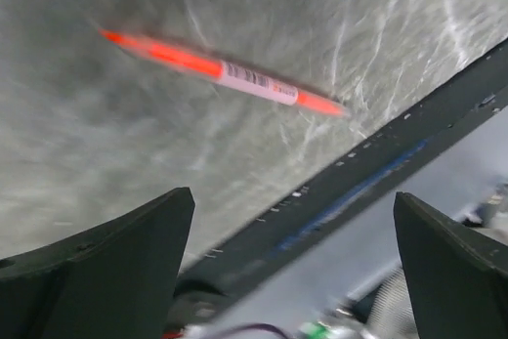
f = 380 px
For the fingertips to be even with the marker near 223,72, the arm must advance 44 millimetres.
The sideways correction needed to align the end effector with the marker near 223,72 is 29 millimetres left.
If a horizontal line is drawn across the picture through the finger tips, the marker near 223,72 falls above it.
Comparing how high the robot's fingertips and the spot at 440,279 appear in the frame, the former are higher.
